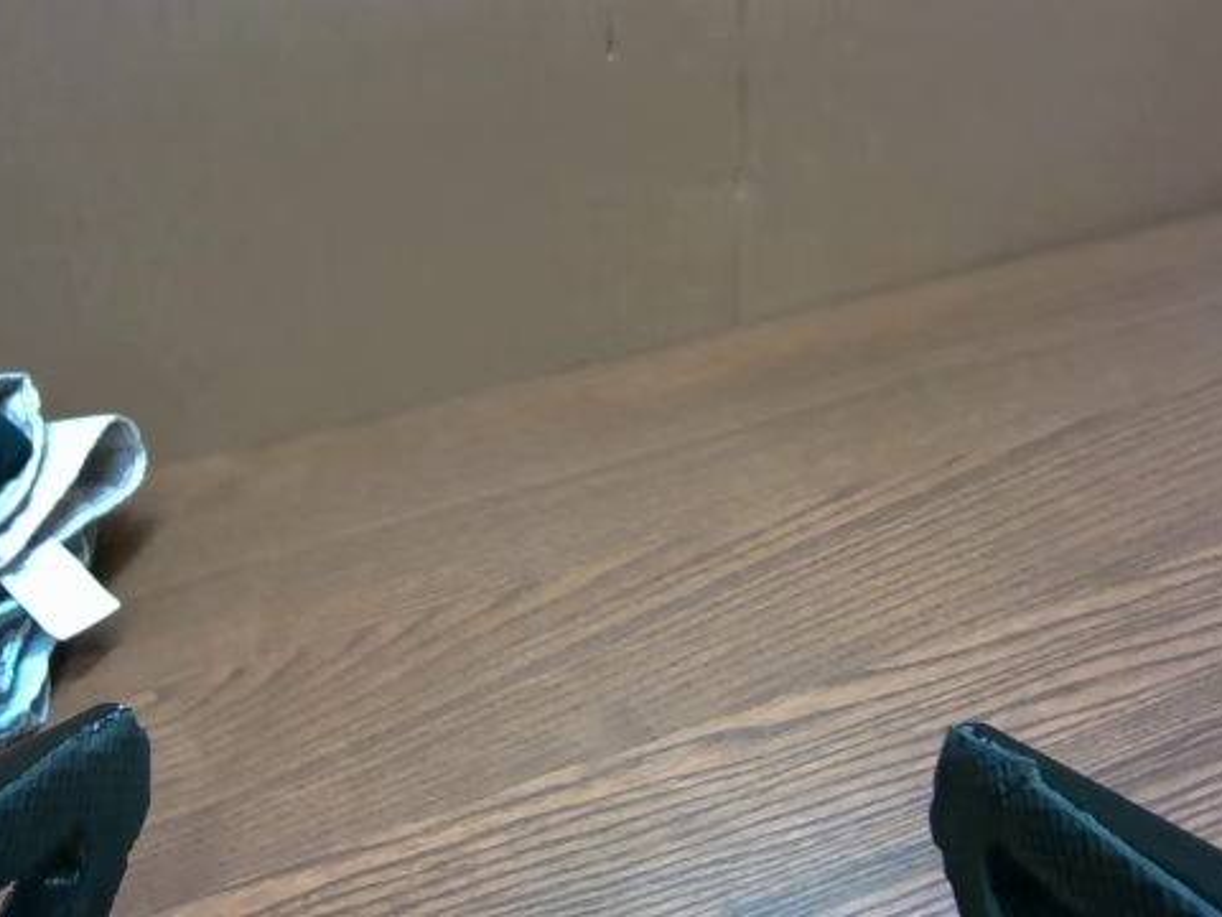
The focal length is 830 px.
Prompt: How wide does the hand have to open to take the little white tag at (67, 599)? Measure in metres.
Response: 0.043 m

